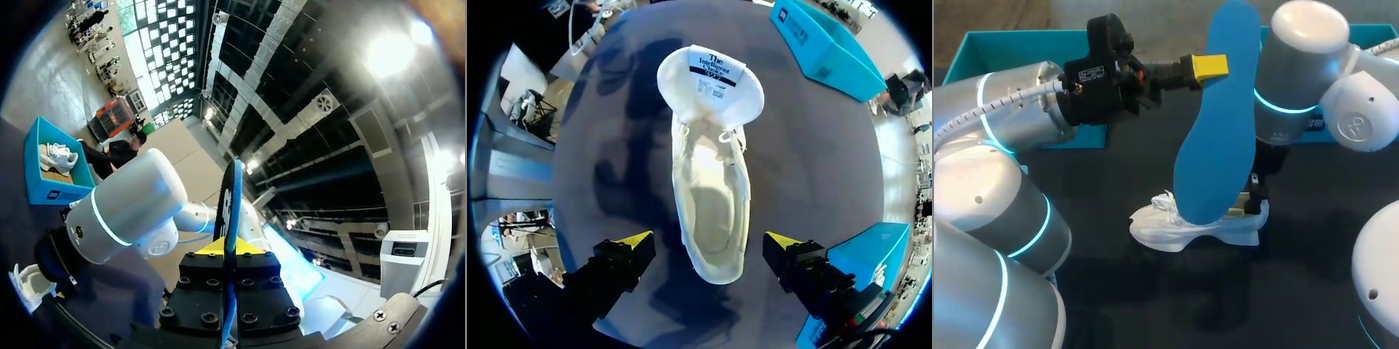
(1) Which is closer: the spot at (x=685, y=125), the shoe at (x=715, y=211)?
Solution: the spot at (x=685, y=125)
(2) I want to know how far the spot at (x=654, y=153) is from the camera.
Solution: 23.9 cm
(3) Range to the spot at (x=713, y=74)?
Solution: 8.9 cm
(4) how far past the spot at (x=692, y=91) is the spot at (x=713, y=232), depth-wise
Solution: 10.8 cm
